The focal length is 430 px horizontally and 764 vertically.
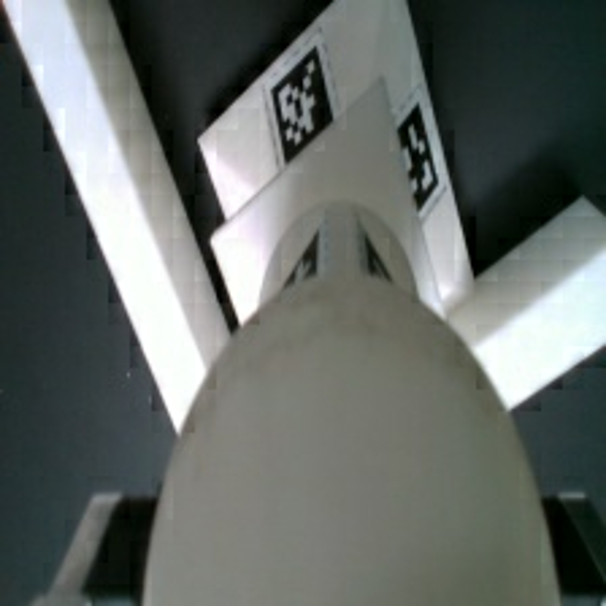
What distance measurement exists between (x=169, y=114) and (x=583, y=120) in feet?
0.551

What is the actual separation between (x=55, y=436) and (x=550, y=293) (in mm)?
231

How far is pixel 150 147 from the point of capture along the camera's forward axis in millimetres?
163

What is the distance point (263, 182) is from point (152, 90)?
0.180ft

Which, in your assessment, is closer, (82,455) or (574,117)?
(574,117)

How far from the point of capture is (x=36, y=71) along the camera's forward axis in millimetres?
152

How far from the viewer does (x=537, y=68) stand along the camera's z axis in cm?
16.7

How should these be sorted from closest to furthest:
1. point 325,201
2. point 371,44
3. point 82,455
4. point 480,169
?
point 325,201, point 371,44, point 480,169, point 82,455

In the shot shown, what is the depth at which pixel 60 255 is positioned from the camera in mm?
200

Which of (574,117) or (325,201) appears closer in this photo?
(325,201)

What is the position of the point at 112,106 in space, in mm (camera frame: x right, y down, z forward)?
(-70, -39, 153)

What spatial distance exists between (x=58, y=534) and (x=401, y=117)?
0.717 ft

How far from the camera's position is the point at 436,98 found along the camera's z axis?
0.172 meters

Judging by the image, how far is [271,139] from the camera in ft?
0.532

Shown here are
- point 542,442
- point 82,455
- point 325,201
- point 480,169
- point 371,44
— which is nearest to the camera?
point 325,201

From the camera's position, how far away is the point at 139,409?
21.4 cm

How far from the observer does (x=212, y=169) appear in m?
0.173

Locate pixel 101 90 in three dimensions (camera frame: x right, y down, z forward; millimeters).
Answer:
(-73, -42, 152)

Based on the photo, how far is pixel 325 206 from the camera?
113 millimetres

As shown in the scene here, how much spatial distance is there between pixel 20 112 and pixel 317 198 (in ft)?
0.491

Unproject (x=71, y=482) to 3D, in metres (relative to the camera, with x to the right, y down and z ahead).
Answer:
(-0.125, 0.055, 0.227)

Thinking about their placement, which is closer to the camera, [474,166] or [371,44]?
[371,44]

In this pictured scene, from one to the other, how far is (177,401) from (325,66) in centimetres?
9.3
